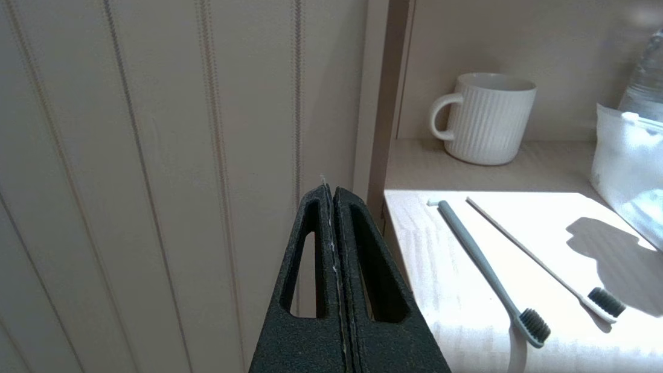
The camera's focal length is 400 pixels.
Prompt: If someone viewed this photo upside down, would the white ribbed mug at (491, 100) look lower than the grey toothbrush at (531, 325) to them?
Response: yes

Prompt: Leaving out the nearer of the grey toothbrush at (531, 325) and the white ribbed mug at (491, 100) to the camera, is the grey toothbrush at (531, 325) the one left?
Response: no

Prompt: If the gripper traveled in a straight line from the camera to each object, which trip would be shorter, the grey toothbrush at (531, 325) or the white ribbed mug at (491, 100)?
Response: the grey toothbrush

